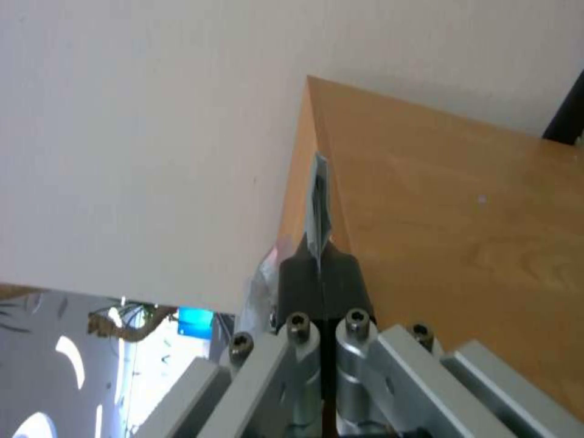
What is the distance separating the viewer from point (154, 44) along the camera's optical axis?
38.4cm

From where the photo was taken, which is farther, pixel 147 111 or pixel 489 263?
pixel 147 111

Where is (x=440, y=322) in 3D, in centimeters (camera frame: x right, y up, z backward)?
(8.4, -4.3, -16.7)

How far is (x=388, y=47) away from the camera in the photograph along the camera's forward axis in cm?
39.6

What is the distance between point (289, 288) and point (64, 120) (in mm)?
468

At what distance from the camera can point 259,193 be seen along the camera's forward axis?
494 mm

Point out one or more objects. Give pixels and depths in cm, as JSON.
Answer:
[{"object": "bag", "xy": [317, 207], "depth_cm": 12.8}]

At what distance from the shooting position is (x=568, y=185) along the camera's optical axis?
33.9 cm

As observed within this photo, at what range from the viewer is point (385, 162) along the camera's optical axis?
0.874 feet

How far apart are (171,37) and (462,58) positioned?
0.39 metres

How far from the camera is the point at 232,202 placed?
1.646 feet

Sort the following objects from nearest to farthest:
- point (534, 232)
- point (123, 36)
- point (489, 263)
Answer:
point (489, 263), point (534, 232), point (123, 36)

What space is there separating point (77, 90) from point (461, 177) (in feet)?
1.59

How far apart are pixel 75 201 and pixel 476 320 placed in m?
0.57

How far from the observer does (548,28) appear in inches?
15.54

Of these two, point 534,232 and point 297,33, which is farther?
point 297,33

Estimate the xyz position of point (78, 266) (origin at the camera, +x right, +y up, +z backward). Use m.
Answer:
(-0.403, -0.065, -0.556)

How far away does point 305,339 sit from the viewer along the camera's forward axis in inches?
3.74
